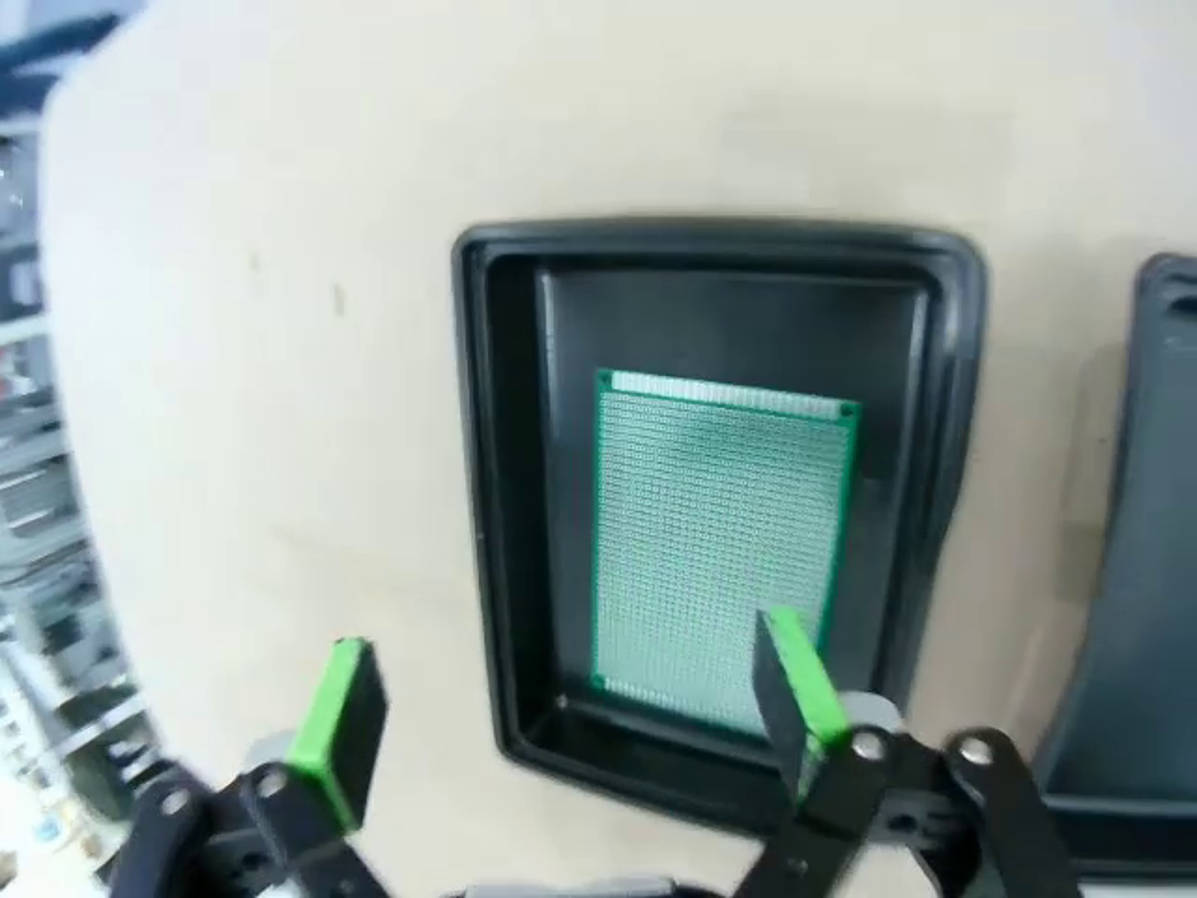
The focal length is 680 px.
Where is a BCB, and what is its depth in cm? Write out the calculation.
Pixel: (722, 535)
Opposite edges: (594, 539), (835, 571)
Size in pixels = sqrt((835 - 594)^2 + (571 - 539)^2) = 243 px
Actual size ≈ 7.9 cm
Distance = focal length * actual size / size in pixels = 680 * 7.9 / 243 = 22.1 cm
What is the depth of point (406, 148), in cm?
21.4
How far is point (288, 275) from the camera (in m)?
0.26
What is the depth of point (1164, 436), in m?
0.14
